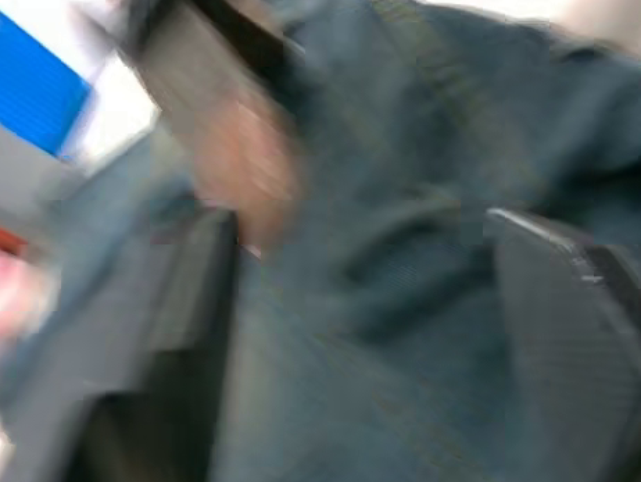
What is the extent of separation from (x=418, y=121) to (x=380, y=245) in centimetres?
5.0

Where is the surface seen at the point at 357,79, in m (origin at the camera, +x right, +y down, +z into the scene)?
(0.015, -0.065, 0.220)

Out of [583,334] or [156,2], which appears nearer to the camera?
[583,334]

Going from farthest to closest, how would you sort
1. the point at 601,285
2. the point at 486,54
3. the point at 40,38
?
the point at 40,38, the point at 486,54, the point at 601,285

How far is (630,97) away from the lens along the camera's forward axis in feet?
0.439

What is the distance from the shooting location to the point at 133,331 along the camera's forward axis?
0.205ft

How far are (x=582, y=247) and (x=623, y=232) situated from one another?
0.067 meters

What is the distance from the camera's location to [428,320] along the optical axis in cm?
15.6

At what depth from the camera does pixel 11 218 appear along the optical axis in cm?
53.3

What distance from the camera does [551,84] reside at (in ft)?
0.517

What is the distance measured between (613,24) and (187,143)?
15.6cm

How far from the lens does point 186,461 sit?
69mm

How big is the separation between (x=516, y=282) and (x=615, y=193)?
0.057 meters

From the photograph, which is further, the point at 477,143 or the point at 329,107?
the point at 329,107

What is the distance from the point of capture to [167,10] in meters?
0.176

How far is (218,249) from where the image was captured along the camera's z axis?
0.256ft

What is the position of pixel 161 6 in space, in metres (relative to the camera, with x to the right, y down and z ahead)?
(-0.052, -0.076, 0.175)

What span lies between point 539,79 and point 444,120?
0.033m

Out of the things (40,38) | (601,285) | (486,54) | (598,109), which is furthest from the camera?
(40,38)

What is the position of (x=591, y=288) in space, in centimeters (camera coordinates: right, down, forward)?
(3.4, 0.6, 6.9)

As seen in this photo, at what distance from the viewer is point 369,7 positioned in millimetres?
236

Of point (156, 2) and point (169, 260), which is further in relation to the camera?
point (156, 2)

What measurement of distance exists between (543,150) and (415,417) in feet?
0.260
